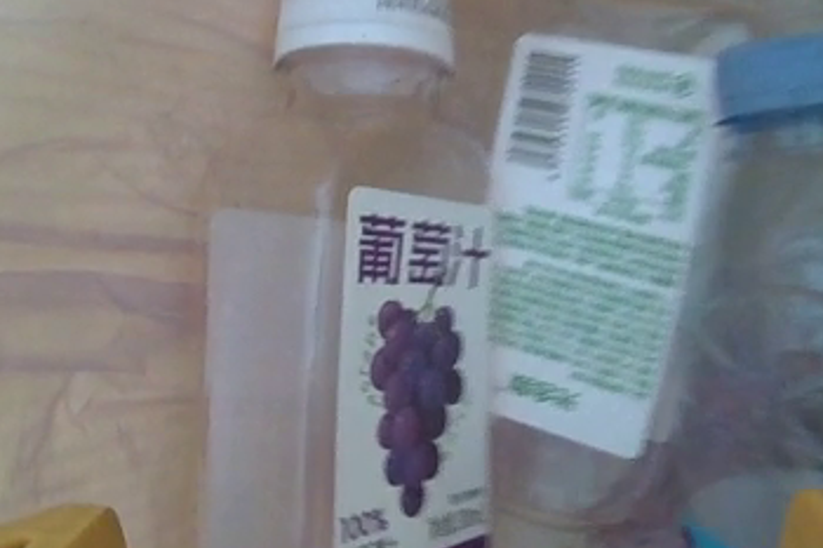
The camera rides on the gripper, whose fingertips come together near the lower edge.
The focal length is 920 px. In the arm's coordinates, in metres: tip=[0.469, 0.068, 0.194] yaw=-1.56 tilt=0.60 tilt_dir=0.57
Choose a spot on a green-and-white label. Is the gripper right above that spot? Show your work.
Green-and-white label: pixel (600, 278)
Spot straight below the gripper: (634, 370)
Gap right in the picture ~ -0.008 m
Gap up in the picture ~ 0.021 m
Picture right, in the arm's axes = (cos(yaw), sin(yaw)) = (cos(-1.56), sin(-1.56)) = (0.011, -1.000)
Picture up, in the arm's axes = (-sin(yaw), cos(yaw)) = (1.000, 0.011)
Move = gap right * picture right + gap up * picture up = -0.008 * (0.011, -1.000) + 0.021 * (1.000, 0.011) = (0.021, 0.008) m
Goal = tip + move = (0.469, 0.068) + (0.021, 0.008) = (0.490, 0.076) m
Distance to move = sqrt(0.021**2 + 0.008**2) = 0.022 m
Lined up (within 0.02 m)? 0.022 >= 0.02, so no
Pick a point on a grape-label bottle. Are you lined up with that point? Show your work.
Grape-label bottle: pixel (400, 419)
Spot straight below the gripper: (634, 370)
Gap right in the picture ~ -0.042 m
Gap up in the picture ~ -0.007 m
Picture right, in the arm's axes = (cos(yaw), sin(yaw)) = (cos(-1.56), sin(-1.56)) = (0.011, -1.000)
Picture up, in the arm's axes = (-sin(yaw), cos(yaw)) = (1.000, 0.011)
Move = gap right * picture right + gap up * picture up = -0.042 * (0.011, -1.000) + (-0.007) * (1.000, 0.011) = (-0.007, 0.042) m
Goal = tip + move = (0.469, 0.068) + (-0.007, 0.042) = (0.462, 0.110) m
Distance to move = sqrt((-0.007)**2 + 0.042**2) = 0.043 m
Lined up (within 0.02 m)? 0.043 >= 0.02, so no
